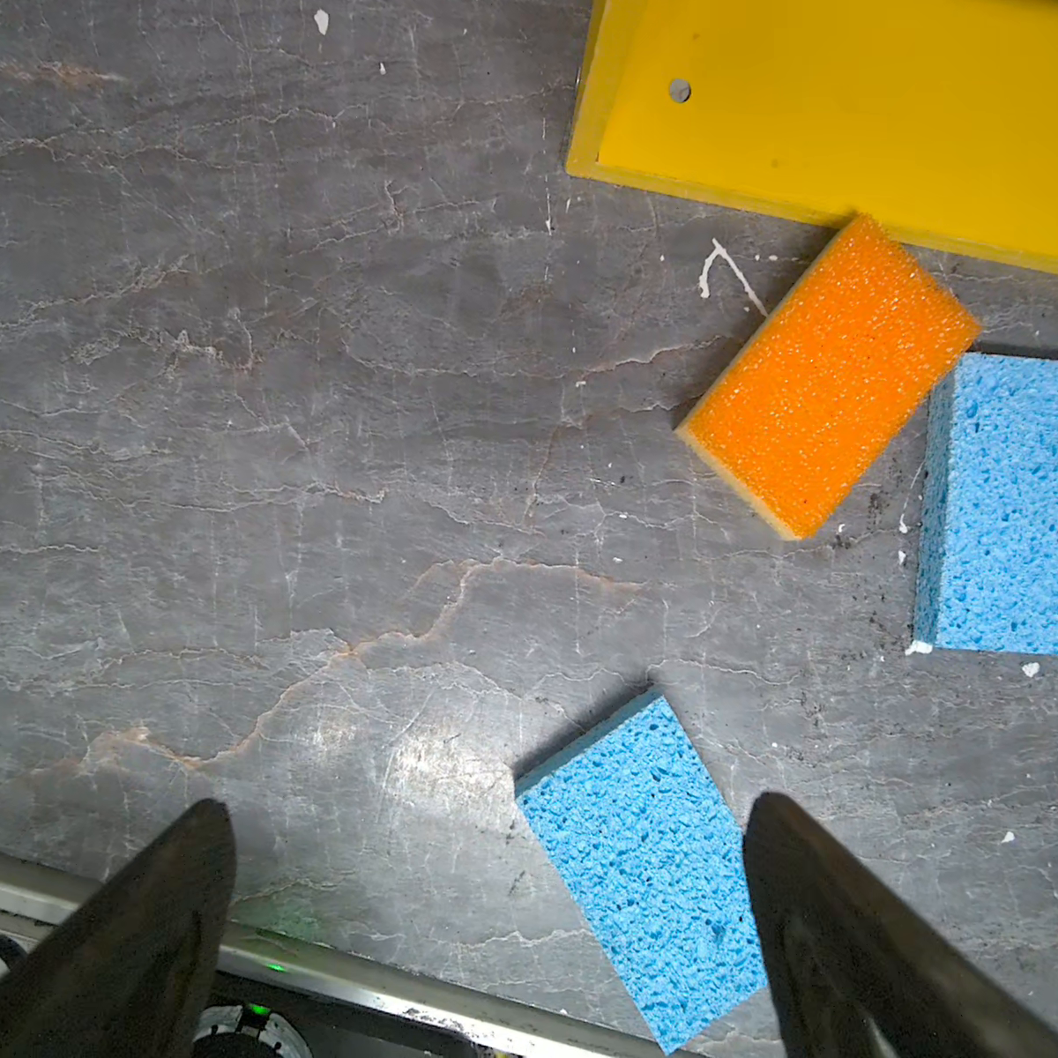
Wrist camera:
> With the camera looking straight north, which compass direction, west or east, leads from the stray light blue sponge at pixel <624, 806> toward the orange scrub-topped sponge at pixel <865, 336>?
east
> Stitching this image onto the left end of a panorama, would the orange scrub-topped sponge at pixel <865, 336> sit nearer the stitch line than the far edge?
yes
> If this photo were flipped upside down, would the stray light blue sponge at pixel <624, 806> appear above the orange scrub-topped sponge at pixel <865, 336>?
yes
